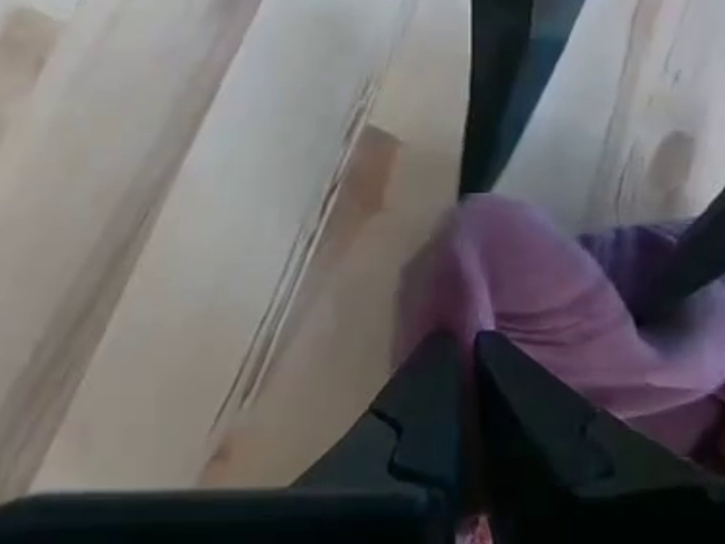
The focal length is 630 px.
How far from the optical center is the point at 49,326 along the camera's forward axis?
169 mm

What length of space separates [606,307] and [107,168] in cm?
13.6

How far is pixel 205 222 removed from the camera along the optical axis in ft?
0.59

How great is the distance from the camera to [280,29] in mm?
192

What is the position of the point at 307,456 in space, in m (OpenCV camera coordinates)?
(-0.015, 0.052, 0.182)

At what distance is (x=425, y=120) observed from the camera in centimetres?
20.1

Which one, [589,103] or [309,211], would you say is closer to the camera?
[309,211]

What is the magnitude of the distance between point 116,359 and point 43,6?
9.9 centimetres

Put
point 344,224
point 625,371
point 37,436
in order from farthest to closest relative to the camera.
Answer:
point 344,224, point 37,436, point 625,371

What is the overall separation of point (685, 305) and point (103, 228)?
0.15 m

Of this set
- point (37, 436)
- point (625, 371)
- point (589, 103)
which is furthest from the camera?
point (589, 103)

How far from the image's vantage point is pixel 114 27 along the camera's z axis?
0.590 feet

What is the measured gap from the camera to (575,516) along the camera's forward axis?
0.183ft

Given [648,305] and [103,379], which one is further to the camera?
[103,379]

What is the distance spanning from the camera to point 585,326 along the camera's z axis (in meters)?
0.14

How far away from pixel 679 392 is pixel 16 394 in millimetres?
167

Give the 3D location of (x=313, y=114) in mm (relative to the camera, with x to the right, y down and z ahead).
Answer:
(-15, -48, 192)

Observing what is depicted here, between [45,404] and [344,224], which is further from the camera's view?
[344,224]

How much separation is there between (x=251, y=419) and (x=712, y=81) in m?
0.21

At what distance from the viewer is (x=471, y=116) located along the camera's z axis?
148 millimetres

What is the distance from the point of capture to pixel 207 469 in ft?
0.58

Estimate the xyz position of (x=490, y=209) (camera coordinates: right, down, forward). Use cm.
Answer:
(2.7, -1.3, 13.1)

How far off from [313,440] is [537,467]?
125 mm
